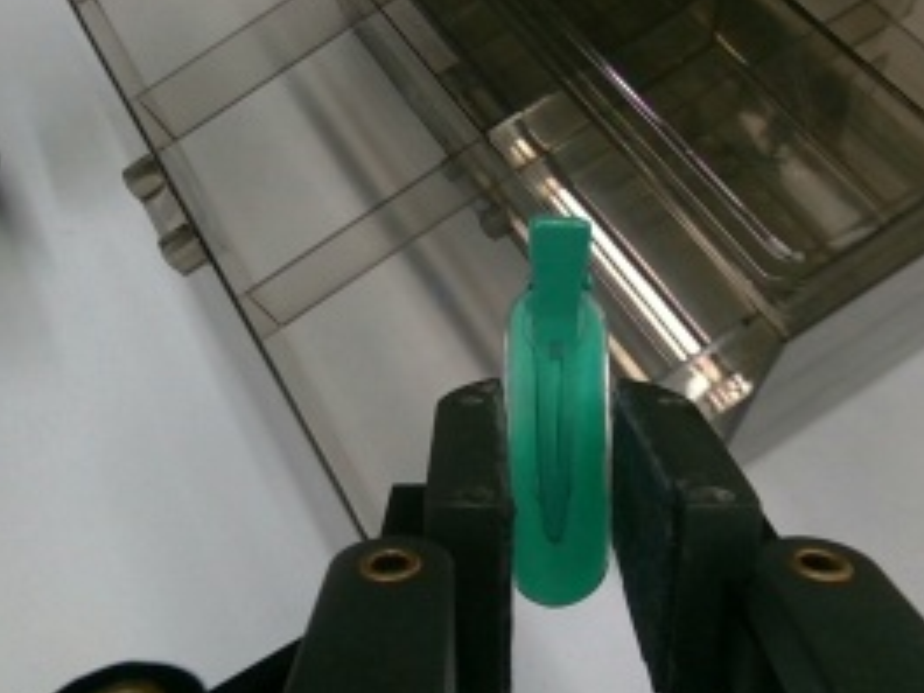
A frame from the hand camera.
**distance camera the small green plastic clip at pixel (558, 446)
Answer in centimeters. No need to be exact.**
I'd estimate 10 centimeters.

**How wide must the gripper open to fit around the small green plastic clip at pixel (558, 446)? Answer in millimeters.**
I'd put it at 12 millimeters.

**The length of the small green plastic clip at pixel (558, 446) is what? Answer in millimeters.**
Best guess, 48 millimeters.

